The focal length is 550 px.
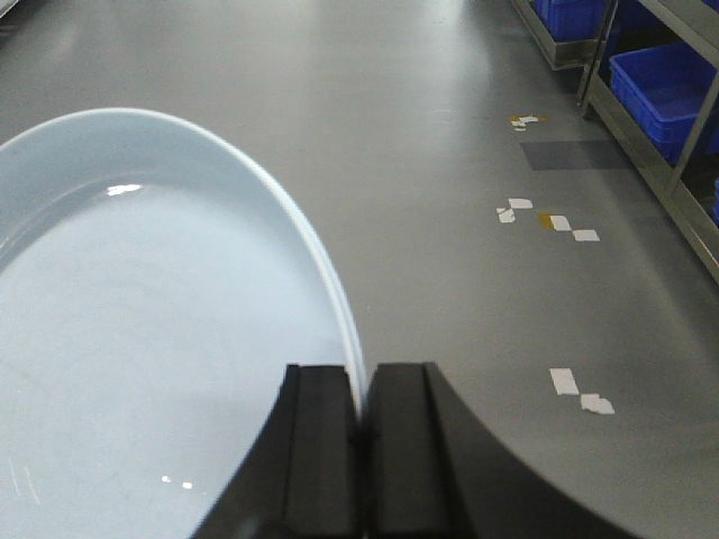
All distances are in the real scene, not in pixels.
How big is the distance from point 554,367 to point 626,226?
0.599 m

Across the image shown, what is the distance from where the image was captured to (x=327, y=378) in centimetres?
10.5

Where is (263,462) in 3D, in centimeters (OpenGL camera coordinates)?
(-1.4, -3.2, -8.4)

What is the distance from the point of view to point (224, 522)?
7.1cm

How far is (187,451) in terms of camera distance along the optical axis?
0.154m

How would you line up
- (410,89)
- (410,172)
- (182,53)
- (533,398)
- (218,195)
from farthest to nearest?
(182,53) > (410,89) > (410,172) > (533,398) > (218,195)

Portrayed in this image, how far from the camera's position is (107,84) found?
2.405m

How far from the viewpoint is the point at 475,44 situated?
2627mm

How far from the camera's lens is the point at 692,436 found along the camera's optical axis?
1158mm

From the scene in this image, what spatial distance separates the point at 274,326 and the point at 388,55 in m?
2.581

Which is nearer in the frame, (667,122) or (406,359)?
(406,359)

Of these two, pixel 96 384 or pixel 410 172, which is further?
pixel 410 172

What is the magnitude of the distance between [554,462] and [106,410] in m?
1.133

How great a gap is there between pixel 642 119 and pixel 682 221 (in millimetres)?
380

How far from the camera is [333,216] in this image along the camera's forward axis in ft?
5.593

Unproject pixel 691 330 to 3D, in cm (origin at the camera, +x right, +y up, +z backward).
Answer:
(81.0, -19.4, -135.8)

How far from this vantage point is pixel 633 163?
1.878m

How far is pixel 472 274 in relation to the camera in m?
1.507

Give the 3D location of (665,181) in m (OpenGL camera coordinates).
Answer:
(0.867, 0.197, -1.577)

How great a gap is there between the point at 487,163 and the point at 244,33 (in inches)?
61.36

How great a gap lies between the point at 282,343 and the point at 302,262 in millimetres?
23

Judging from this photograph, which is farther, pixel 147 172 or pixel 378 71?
pixel 378 71

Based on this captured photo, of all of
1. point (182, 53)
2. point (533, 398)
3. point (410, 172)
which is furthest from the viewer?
point (182, 53)
